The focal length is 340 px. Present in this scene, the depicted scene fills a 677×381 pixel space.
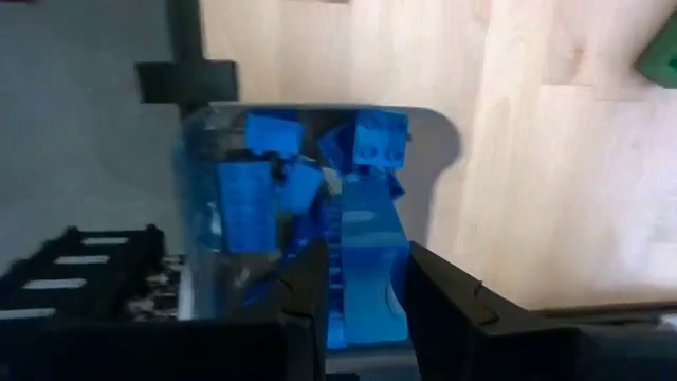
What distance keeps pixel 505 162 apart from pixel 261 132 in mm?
182

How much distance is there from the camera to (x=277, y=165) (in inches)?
8.51

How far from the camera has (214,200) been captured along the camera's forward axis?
0.740 feet

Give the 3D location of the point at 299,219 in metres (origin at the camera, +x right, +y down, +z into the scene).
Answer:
(-0.026, 0.017, 0.220)

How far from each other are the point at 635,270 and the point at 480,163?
20.2 centimetres

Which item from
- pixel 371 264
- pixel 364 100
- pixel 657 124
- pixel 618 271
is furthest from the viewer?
pixel 618 271

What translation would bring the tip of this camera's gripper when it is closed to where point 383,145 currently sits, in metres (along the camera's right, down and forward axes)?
(0.014, -0.045, 0.086)

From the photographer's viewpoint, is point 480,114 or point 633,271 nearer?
point 480,114

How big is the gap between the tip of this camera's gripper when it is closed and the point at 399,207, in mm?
154

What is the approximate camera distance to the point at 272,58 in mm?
213

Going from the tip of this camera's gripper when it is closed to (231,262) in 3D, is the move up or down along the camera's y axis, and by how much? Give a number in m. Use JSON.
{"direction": "down", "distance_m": 0.032}

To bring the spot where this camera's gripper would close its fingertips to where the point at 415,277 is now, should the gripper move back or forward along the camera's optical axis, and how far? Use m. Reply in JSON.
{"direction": "back", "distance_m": 0.023}

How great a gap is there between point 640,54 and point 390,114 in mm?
203

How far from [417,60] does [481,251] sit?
0.531ft

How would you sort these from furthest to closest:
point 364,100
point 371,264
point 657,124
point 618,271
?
point 618,271 > point 657,124 > point 364,100 > point 371,264

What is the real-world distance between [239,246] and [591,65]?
277mm

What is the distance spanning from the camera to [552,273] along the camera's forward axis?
30.2 cm

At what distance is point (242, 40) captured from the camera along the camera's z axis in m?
0.21

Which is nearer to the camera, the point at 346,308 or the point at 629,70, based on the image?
the point at 346,308

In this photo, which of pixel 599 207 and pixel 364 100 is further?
pixel 599 207

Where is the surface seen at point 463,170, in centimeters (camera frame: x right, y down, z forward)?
(9.3, -1.6, 25.7)

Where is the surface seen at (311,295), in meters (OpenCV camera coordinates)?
(-0.006, 0.020, 0.067)

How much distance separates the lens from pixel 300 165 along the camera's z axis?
208 millimetres

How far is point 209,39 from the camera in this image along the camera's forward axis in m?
0.20

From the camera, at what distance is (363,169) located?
0.20 metres

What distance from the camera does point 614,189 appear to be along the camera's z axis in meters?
0.28

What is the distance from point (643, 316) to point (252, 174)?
0.35 meters
